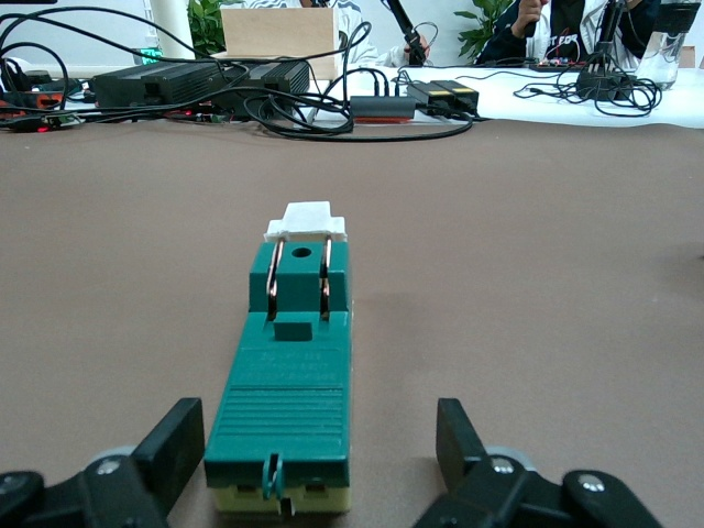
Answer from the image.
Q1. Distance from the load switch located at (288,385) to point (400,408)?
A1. Between point (400,408) and the load switch located at (288,385), the distance is 5.3 centimetres.

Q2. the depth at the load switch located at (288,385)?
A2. The load switch located at (288,385) is at a depth of 14.8 centimetres.

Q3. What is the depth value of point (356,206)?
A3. The distance between the camera and point (356,206) comes out to 34.9 centimetres.

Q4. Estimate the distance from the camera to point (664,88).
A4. From the lens, point (664,88) is about 83.6 centimetres away.

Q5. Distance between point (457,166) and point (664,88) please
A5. The real-world distance between point (457,166) and point (664,88) is approximately 69.7 centimetres.

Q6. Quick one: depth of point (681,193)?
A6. Point (681,193) has a depth from the camera of 37.0 centimetres.

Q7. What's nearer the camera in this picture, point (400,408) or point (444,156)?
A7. From the camera's viewpoint, the closer of point (400,408) and point (444,156) is point (400,408).

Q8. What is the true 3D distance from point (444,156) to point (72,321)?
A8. Going straight from point (444,156) to point (72,321) covers 37.1 centimetres.

